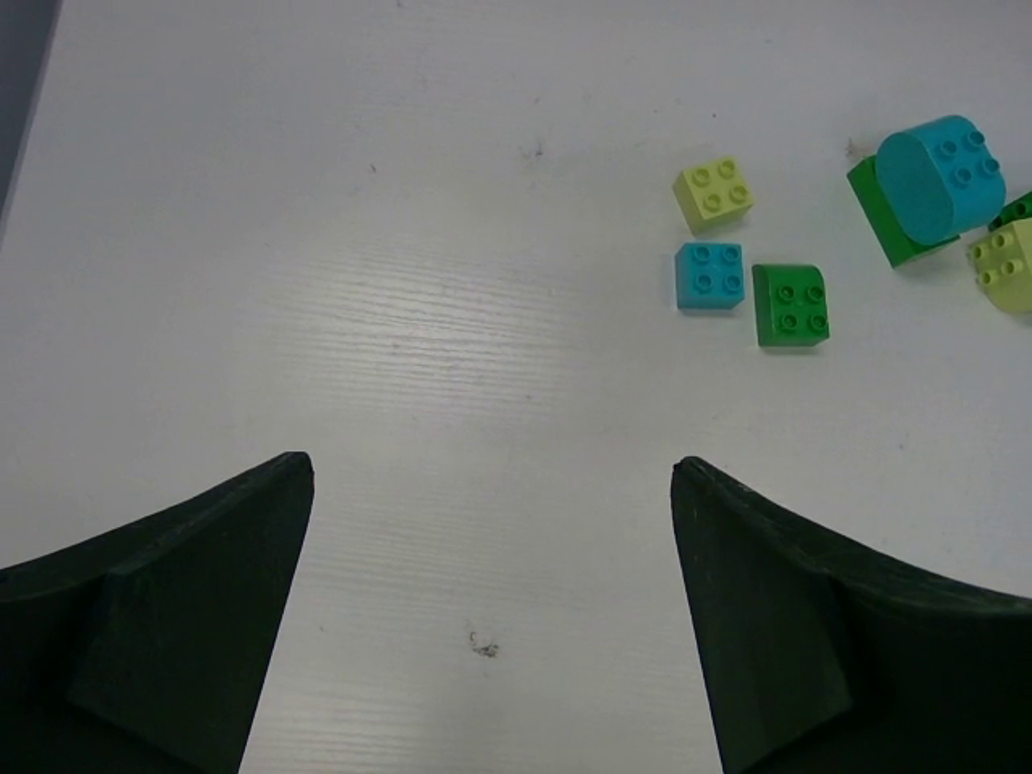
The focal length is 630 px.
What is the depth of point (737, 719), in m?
0.104
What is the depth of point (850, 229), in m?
0.364
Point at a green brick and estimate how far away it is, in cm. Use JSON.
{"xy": [1019, 210], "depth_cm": 34.9}
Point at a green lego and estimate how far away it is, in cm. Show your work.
Location: (786, 291)
Endpoints: (790, 265), (790, 345)
Size in the image = 345 - 265 = 80 px
Actual size ≈ 4.4 cm
Depth = focal length · actual size / size in the image = 630 · 4.4 / 80 = 34.6 cm
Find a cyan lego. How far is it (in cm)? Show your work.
Location: (940, 178)
Endpoints: (920, 125), (961, 232)
Size in the image = √((961 - 920)² + (232 - 125)²) = 115 px
Actual size ≈ 5.9 cm
Depth = focal length · actual size / size in the image = 630 · 5.9 / 115 = 32.3 cm
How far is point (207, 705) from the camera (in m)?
0.100
